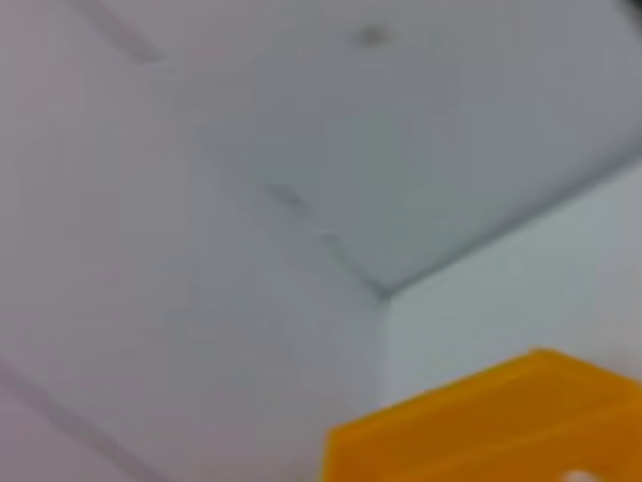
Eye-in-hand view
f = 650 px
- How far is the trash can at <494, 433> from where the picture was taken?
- approximately 0.437 metres
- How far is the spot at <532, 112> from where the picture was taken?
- approximately 0.663 metres
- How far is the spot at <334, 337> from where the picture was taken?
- approximately 0.704 metres
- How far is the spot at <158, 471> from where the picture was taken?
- approximately 0.436 metres
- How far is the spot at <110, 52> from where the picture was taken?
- approximately 0.647 metres
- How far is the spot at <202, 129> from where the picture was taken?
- approximately 0.694 metres
